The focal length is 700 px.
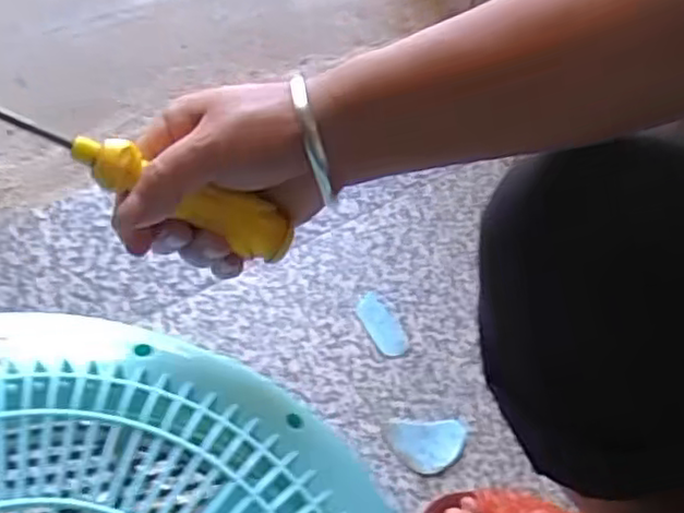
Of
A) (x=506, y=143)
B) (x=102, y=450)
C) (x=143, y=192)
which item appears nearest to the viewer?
(x=102, y=450)

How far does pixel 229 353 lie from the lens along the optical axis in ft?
2.351

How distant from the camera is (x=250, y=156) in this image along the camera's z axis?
1.003 feet

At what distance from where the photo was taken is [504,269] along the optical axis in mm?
424

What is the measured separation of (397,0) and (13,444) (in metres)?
0.974

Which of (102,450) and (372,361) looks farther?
(372,361)

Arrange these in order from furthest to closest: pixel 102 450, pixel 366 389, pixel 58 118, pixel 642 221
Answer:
pixel 58 118
pixel 366 389
pixel 642 221
pixel 102 450

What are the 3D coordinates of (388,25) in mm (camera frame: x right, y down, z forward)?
(71, -348, 1051)

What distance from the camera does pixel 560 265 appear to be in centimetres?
42.2

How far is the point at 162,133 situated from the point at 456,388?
47.8 cm

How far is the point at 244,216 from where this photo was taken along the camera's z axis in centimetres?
33.3

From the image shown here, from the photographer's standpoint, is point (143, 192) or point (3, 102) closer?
point (143, 192)

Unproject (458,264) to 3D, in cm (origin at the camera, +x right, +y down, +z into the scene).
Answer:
(13.4, 0.9, 80.0)

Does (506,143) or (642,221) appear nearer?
(506,143)

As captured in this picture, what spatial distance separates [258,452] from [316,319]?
0.471 m

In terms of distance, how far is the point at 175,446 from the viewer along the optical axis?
266 millimetres

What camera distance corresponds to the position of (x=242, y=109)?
1.002 ft

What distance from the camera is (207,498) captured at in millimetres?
260

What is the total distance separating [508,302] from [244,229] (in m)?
0.180

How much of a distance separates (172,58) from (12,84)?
209 millimetres

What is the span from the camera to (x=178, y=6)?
3.425ft

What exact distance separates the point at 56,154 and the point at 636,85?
2.340ft

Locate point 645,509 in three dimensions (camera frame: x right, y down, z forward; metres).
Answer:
(0.188, 0.156, 0.431)
